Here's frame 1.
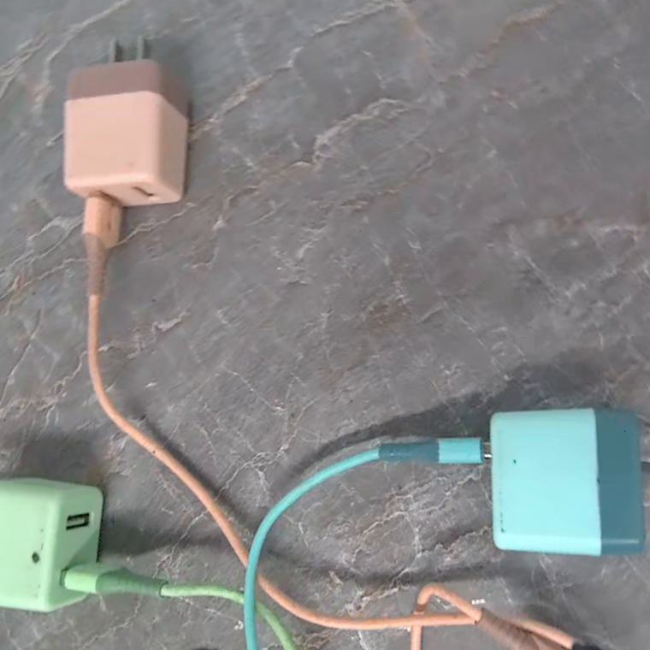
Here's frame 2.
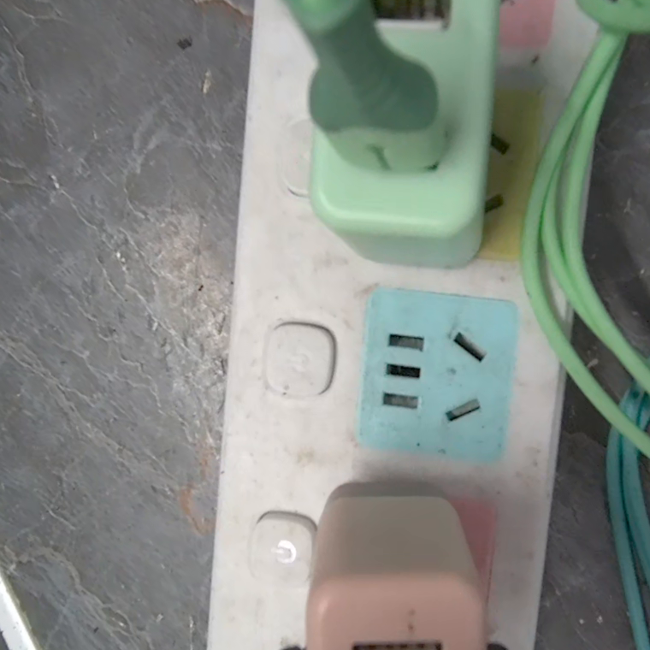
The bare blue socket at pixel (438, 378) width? Probably around 0.034 meters.
